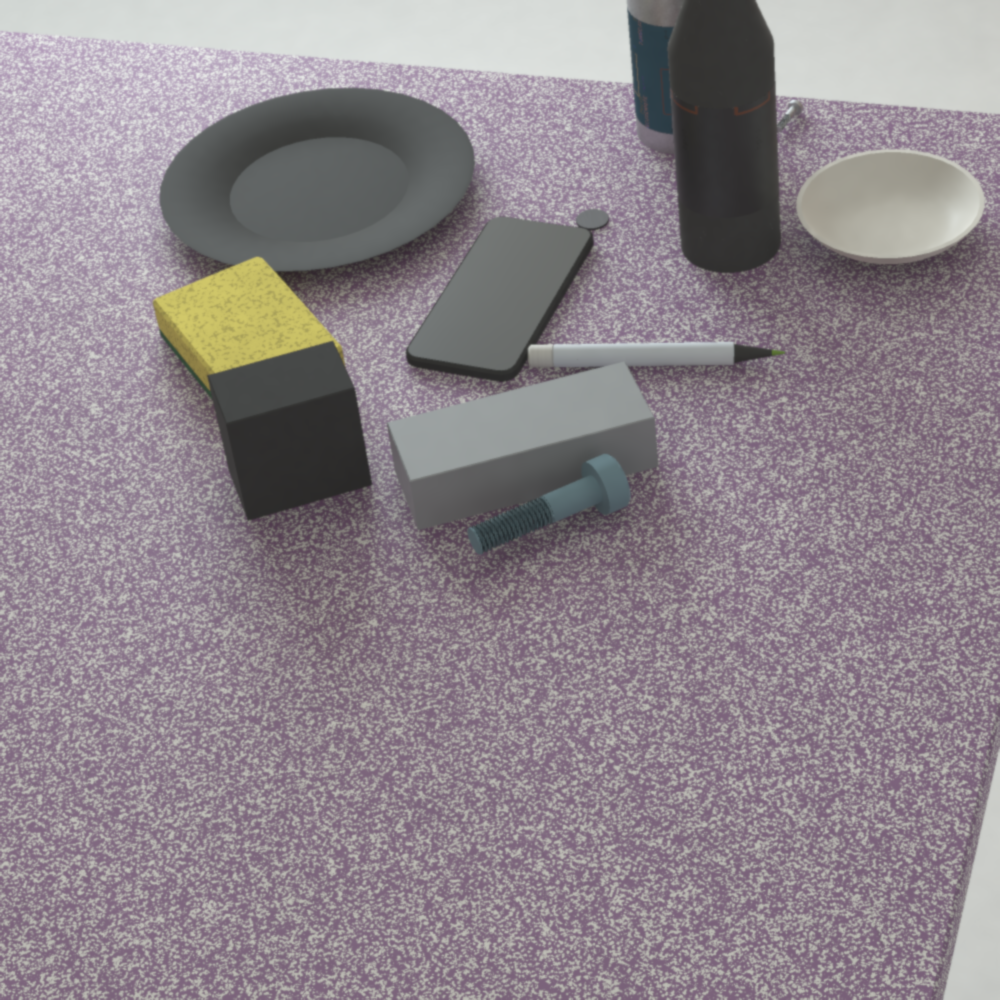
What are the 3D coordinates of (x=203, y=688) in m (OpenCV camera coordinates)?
(-0.150, 0.096, 1.292)

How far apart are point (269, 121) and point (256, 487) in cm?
37.6

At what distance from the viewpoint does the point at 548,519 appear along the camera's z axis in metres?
1.340

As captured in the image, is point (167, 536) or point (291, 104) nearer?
point (167, 536)

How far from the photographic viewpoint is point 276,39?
352.4 cm

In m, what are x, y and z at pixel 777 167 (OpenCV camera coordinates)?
(0.162, -0.194, 1.483)

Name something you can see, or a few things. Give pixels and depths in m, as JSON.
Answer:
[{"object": "bolt", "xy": [557, 505], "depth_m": 1.338}, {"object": "marker", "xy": [645, 354], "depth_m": 1.441}]

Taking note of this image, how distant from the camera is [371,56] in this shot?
3466 millimetres

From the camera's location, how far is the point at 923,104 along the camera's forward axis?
324.5 cm

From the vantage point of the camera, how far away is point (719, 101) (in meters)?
1.428

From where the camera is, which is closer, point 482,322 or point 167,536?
point 167,536

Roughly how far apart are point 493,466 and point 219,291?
24.3 cm

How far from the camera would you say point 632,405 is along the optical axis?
136.9 centimetres

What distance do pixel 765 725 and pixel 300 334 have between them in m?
0.389

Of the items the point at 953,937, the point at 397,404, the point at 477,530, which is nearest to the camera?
the point at 953,937

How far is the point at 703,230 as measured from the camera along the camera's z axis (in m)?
1.492

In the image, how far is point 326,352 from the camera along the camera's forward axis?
1.375 m

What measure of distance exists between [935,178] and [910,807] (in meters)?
0.489
